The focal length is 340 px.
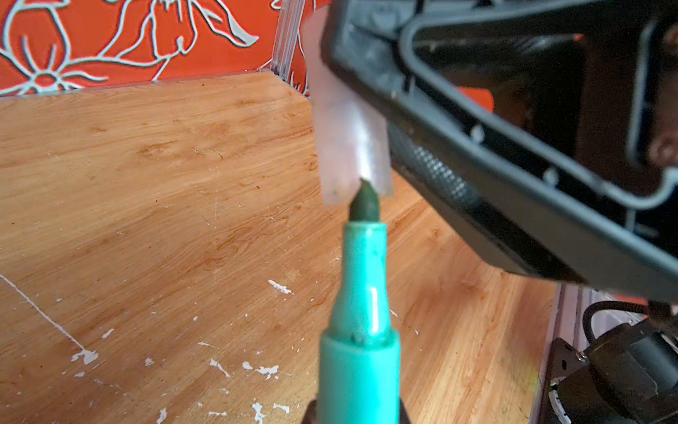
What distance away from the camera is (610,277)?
2.68 inches

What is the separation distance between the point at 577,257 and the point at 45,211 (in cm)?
44.8

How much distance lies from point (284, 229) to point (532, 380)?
0.354 m

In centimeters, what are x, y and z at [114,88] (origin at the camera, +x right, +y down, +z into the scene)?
(-35.4, -18.1, 54.8)

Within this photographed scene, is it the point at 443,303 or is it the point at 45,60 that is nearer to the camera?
the point at 443,303

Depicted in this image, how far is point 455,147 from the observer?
0.211 feet

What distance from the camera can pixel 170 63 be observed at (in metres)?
0.625

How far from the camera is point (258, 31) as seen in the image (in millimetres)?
742

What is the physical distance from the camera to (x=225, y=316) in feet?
1.089

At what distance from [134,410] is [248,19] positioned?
679 millimetres

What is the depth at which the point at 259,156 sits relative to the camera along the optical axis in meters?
0.538

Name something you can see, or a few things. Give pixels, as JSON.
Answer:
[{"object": "green plastic marker pen", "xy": [356, 379]}, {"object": "small see-through plastic pen cap", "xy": [344, 144]}]

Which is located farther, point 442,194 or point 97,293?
point 97,293

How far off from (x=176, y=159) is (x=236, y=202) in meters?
0.105

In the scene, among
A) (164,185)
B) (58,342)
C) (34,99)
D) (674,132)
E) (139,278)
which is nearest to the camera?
(674,132)

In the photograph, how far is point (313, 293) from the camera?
0.385 meters

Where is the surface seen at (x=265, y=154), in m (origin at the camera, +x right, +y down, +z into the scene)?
(-0.117, -0.085, 0.546)

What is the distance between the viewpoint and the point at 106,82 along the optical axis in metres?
0.559
